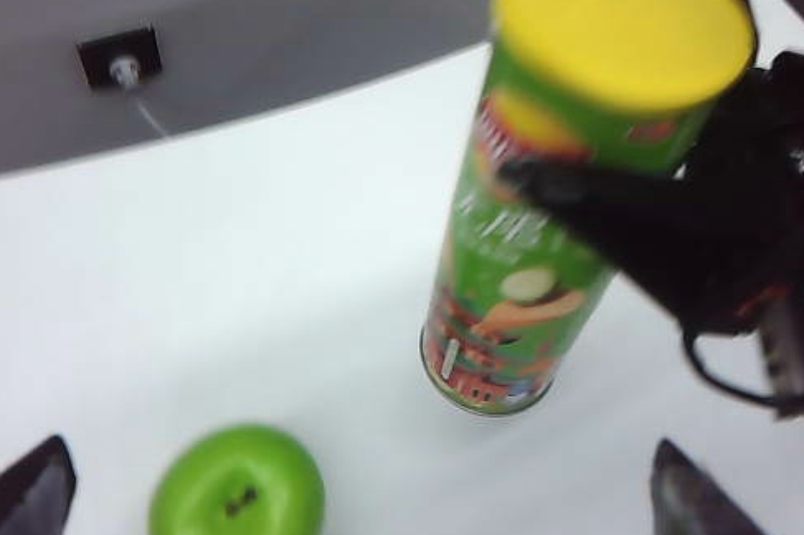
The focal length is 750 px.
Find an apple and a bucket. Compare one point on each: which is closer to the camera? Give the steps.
Apple: at (238, 516), depth ≈ 33.5 cm
Bucket: at (540, 265), depth ≈ 26.0 cm
Comparison: 26.0 < 33.5
Answer: bucket
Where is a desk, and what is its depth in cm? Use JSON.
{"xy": [137, 296], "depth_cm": 44.5}
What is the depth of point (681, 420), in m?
0.456
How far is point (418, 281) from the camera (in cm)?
47.7
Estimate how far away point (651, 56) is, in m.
0.208
